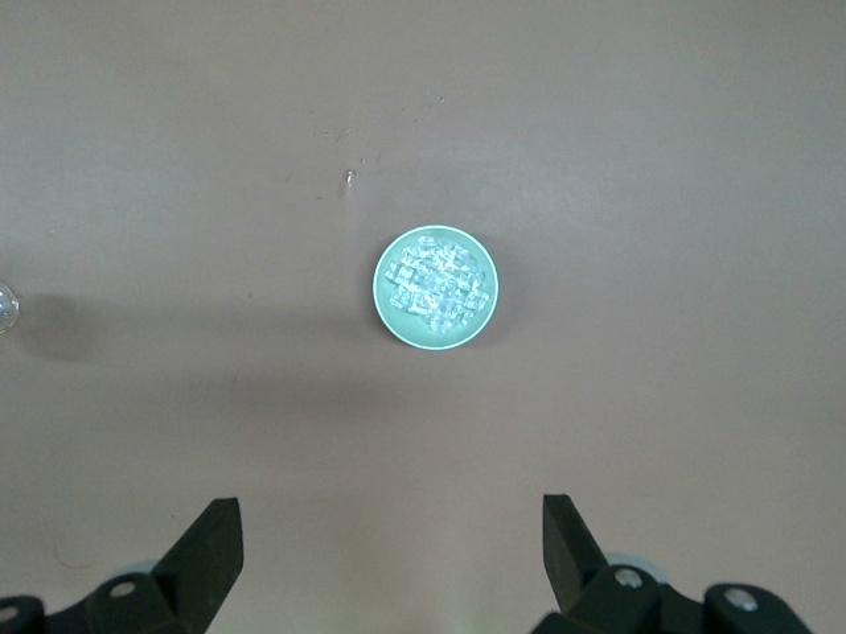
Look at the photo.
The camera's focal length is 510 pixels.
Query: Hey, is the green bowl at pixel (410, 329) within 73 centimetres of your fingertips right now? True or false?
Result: true
